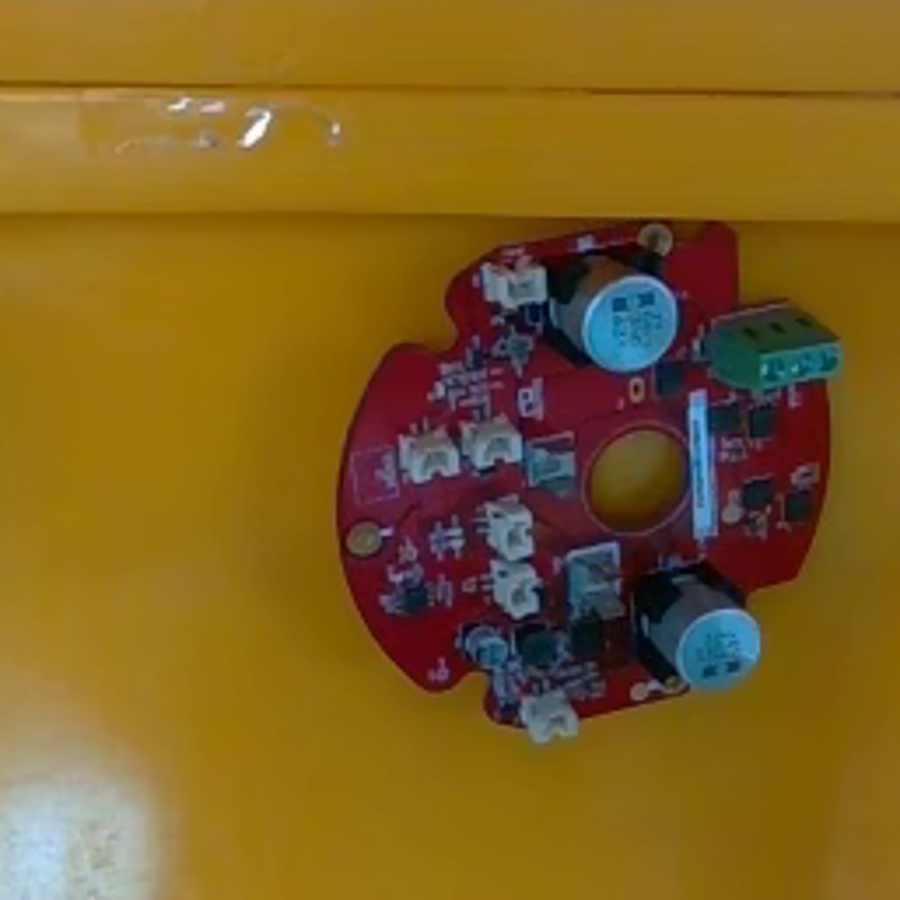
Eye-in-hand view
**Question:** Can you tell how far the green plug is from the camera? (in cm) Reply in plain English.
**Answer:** Its depth is about 22.4 cm.

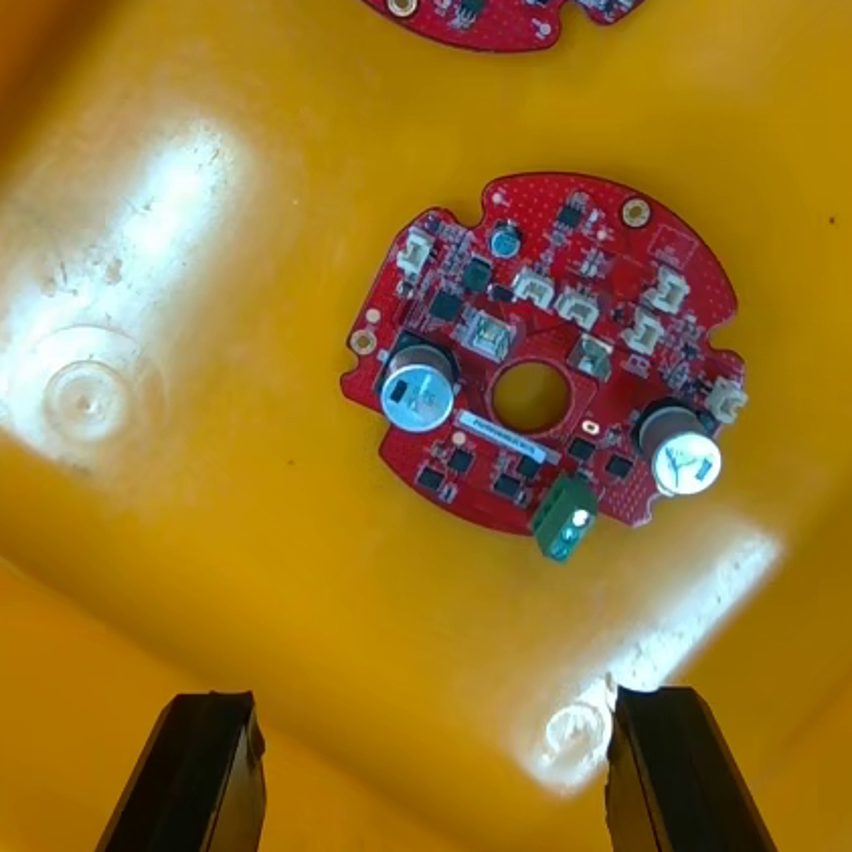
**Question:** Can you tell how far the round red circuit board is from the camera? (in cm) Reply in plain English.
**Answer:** Its depth is about 18.8 cm.

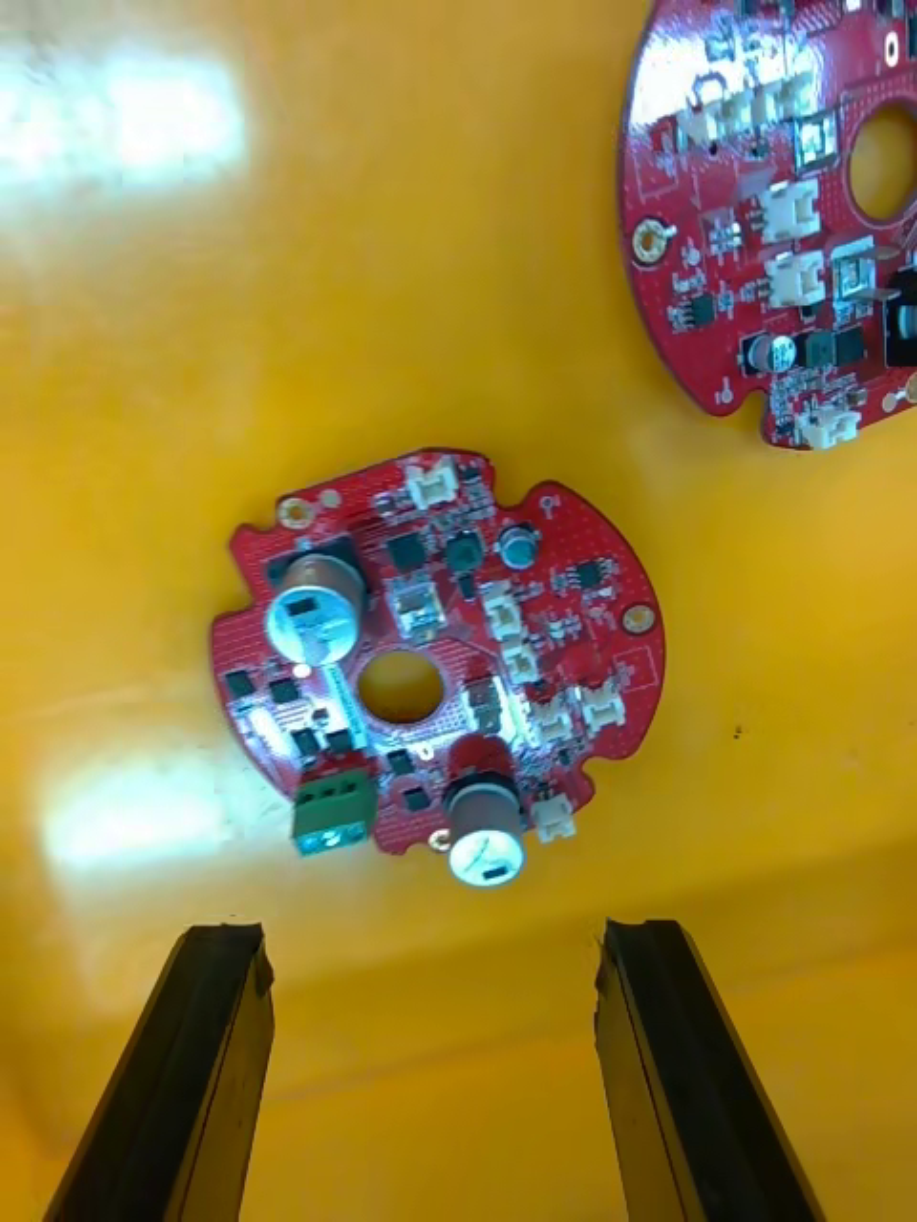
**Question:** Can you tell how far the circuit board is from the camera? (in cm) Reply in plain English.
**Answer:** Its depth is about 15.2 cm.

